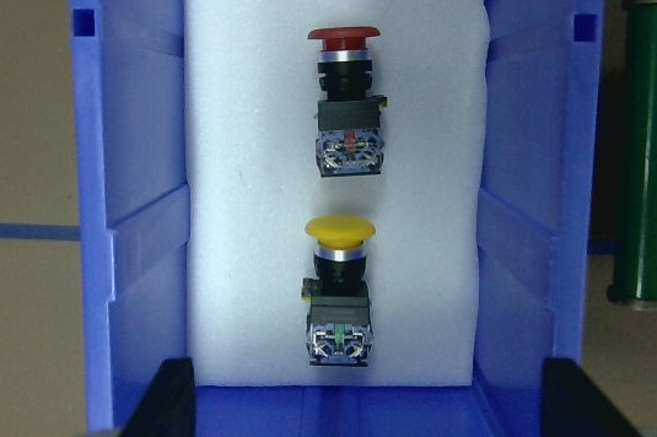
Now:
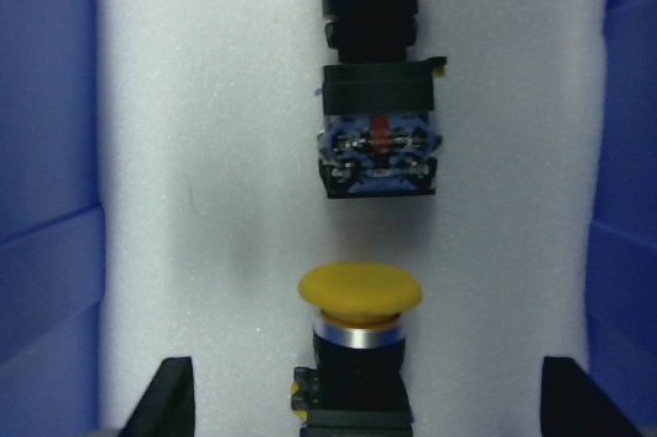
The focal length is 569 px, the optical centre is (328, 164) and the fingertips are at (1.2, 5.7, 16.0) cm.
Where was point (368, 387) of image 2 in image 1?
[345, 283]
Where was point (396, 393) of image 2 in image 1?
[361, 287]
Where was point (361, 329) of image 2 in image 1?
[341, 250]
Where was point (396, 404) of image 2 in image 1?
[360, 293]
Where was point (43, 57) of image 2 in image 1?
[160, 100]
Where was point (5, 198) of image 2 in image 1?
[146, 182]
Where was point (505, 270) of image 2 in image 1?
[427, 218]
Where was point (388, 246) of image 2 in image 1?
[357, 204]
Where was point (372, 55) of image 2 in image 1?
[346, 95]
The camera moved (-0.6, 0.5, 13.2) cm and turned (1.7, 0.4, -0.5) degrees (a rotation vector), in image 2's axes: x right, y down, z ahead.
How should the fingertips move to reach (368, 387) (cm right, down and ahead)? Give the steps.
In image 1: (345, 283)
Lens distortion: small
With the camera's turn undone = (345, 283) rotated by (-1.7, -0.4, 0.5) degrees = (340, 301)
Parallax in y = 301 − 387 = -86 px
Pixels from centre = 301 − 164 = 137 px
Depth = (focal length × move down − pixels from centre × move ahead) / parallax = (569 × 0.5 − 137 × 13.2) / (-86) = (284.5 − 1808.4) / (-86) = -1523.9 / (-86) = 17.7 cm
Right of the camera = (x − centre x) × depth / focal length = (368 − 328) × 17.7 / 569 = 1.2 cm
Down from the camera = (y − centre y) × depth / focal length = (387 − 164) × 17.7 / 569 = 6.9 cm
Offset = (right, down, depth) − fingertips = (1.2, 6.9, 17.7) − (1.2, 5.7, 16.0) = (0.0, 1.2, 1.7) cm
Between the fingers? no
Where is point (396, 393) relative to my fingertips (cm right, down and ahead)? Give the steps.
In image 1: (361, 287)
Lens distortion: small
With the camera's turn undone = (361, 287) rotated by (-1.7, -0.4, 0.5) degrees = (356, 305)
Parallax in y = 305 − 393 = -88 px
Pixels from centre = 305 − 164 = 141 px
Depth = (focal length × move down − pixels from centre × move ahead) / parallax = (569 × 0.5 − 141 × 13.2) / (-88) = (284.5 − 1861.2) / (-88) = -1576.7 / (-88) = 17.9 cm
Right of the camera = (x − centre x) × depth / focal length = (396 − 328) × 17.9 / 569 = 2.1 cm
Down from the camera = (y − centre y) × depth / focal length = (393 − 164) × 17.9 / 569 = 7.2 cm
Offset = (right, down, depth) − fingertips = (2.1, 7.2, 17.9) − (1.2, 5.7, 16.0) = (0.9, 1.5, 1.9) cm
Between the fingers? no
